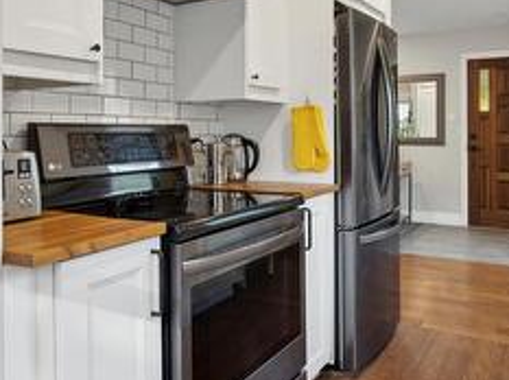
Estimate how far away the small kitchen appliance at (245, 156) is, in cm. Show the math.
Edges: (239, 133), (239, 181)
True span ≈ 24.4 cm
Span in the image = 181 − 133 = 48 px
Focal length ≈ 500 px
Distance from the camera = focal length × true span ÷ span in the image = 500 × 24.4 ÷ 48 = 254.2 cm
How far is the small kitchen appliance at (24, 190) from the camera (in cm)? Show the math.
Edges: (21, 150), (22, 219)
True span ≈ 18.7 cm
Span in the image = √((22 − 21)² + (219 − 150)²) = 69 px
Distance from the camera = focal length × true span ÷ span in the image = 500 × 18.7 ÷ 69 = 135.5 cm
